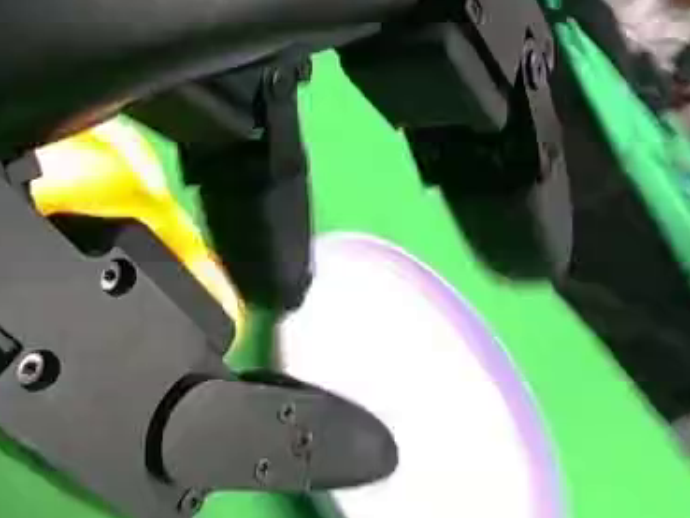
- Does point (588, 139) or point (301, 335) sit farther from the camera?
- Point (588, 139).
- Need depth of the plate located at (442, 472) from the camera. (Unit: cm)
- 36.8 cm.
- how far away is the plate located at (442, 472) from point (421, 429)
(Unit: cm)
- 2.3 cm.
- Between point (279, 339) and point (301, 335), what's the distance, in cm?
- 2.7 cm.
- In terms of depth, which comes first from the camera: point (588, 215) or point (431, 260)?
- Point (431, 260).
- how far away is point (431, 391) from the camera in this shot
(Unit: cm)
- 40.3 cm.
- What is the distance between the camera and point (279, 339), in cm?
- 31.5 cm.
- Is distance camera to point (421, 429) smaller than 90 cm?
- Yes.
